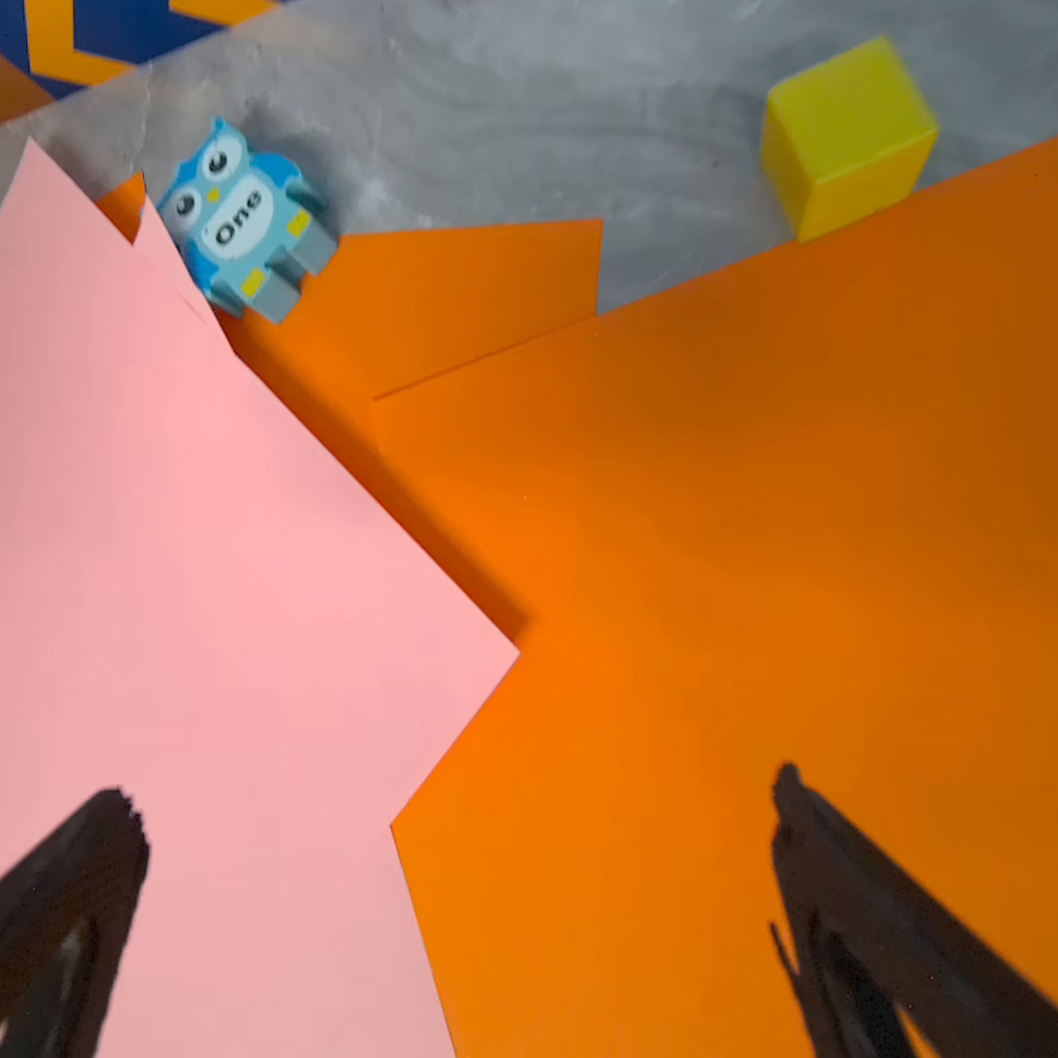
If the small yellow cube at pixel <847, 119> had been mistakenly moved to exactly where the blue owl toy is, which way would it need to go back in the image, right or left?
Answer:
Right.
Suppose the small yellow cube at pixel <847, 119> is to be moved into the blue owl toy's column of the photo. Is the needed shift toward the left?
Answer:
Yes.
